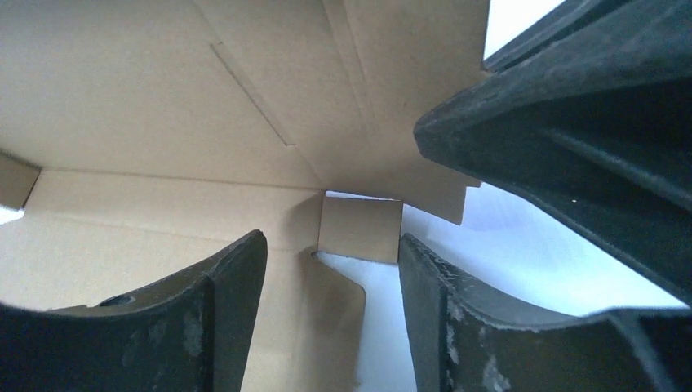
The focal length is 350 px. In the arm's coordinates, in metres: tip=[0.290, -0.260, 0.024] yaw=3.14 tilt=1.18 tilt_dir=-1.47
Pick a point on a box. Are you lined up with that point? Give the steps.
Box: pixel (360, 229)
Spot straight below the gripper: (339, 244)
Error right in the picture: about 0.010 m
Error up in the picture: about 0.006 m
Picture right, in the arm's axes = (cos(yaw), sin(yaw)) = (cos(3.14), sin(3.14)) = (-1.000, 0.002)
Picture up, in the arm's axes = (-sin(yaw), cos(yaw)) = (-0.002, -1.000)
Move = error right * picture right + error up * picture up = 0.010 * (-1.000, 0.002) + 0.006 * (-0.002, -1.000) = (-0.010, -0.006) m
Target = tip + move = (0.290, -0.260) + (-0.010, -0.006) = (0.280, -0.266) m
Distance to move = sqrt((-0.010)^2 + (-0.006)^2) = 0.012 m
Lined up (within 0.02 m)? 0.012 < 0.02, so yes
